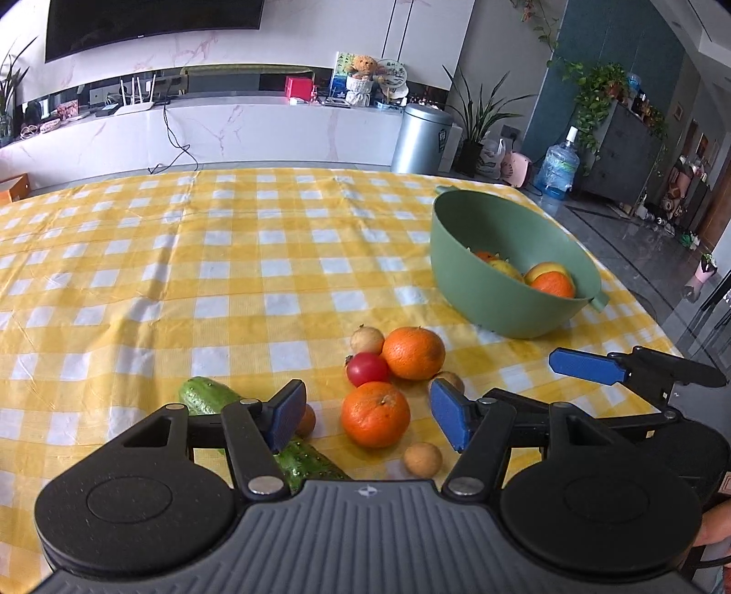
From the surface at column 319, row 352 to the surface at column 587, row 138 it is 287.9 cm.
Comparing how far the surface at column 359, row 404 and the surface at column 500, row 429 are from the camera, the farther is the surface at column 359, row 404.
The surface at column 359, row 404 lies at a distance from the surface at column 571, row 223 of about 228.1 cm.
